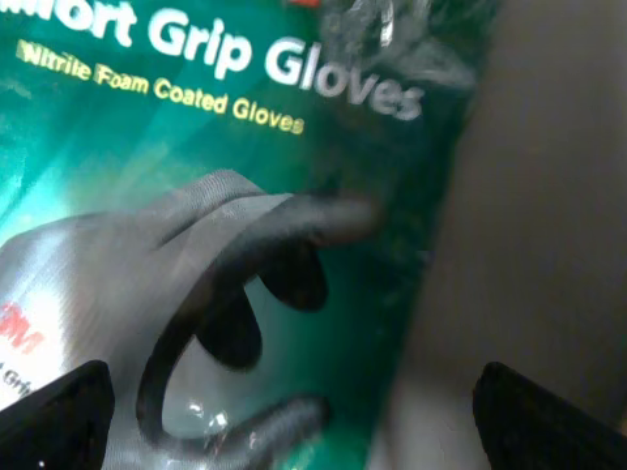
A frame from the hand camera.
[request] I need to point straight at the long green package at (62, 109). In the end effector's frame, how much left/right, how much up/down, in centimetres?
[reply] 5.8 centimetres left / 5.4 centimetres up
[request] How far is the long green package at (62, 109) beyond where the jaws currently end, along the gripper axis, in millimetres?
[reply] around 41 millimetres
